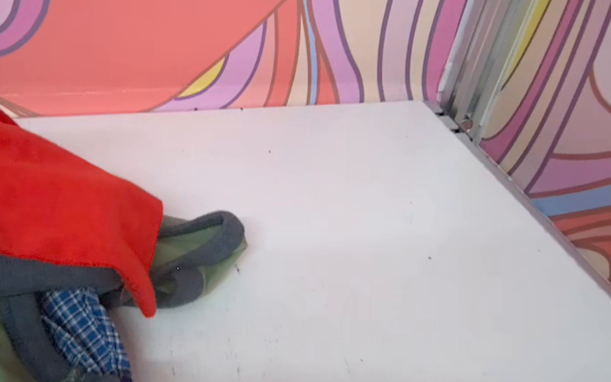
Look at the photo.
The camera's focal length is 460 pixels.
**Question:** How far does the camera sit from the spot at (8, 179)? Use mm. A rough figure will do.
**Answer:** 147 mm

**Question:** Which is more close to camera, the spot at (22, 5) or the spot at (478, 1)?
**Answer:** The spot at (22, 5)

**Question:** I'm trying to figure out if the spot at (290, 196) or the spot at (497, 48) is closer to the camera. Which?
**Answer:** The spot at (290, 196)

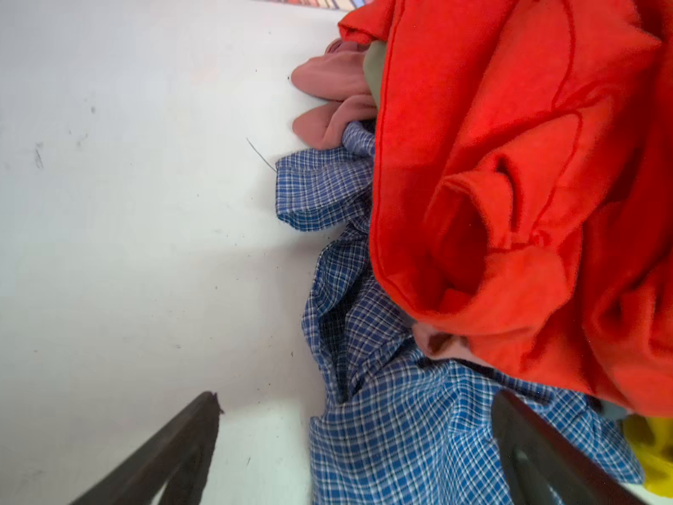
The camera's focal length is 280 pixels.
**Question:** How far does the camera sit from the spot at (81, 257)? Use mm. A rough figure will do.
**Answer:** 197 mm

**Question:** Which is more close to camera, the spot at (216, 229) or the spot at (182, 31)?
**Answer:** The spot at (216, 229)

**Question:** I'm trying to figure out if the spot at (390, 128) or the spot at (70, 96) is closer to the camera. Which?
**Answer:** The spot at (390, 128)

